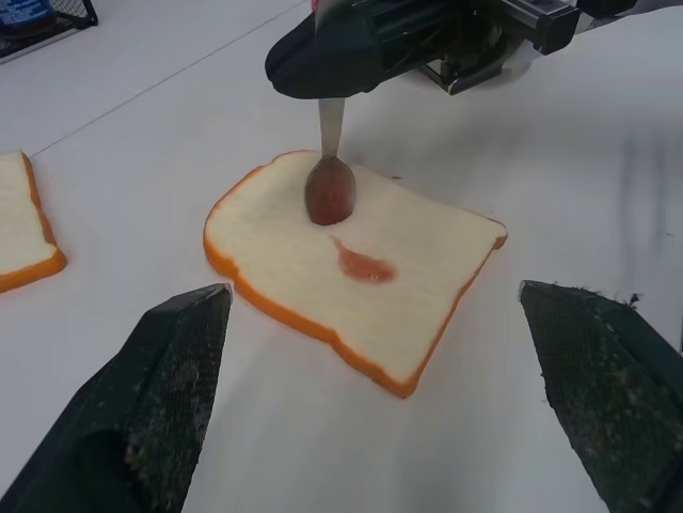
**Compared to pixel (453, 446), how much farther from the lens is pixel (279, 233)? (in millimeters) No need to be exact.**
61

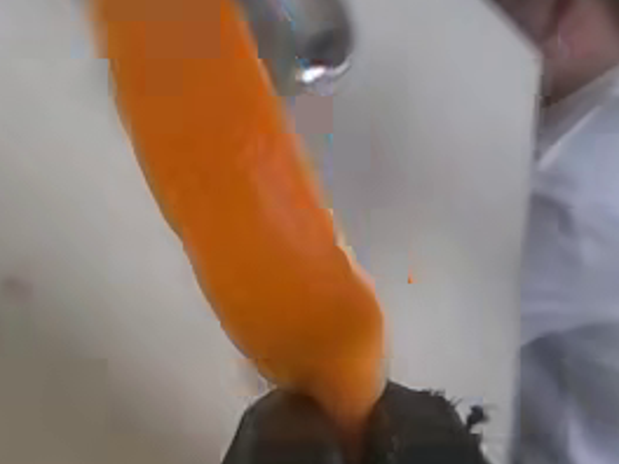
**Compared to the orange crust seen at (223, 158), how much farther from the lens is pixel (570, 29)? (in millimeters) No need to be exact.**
771

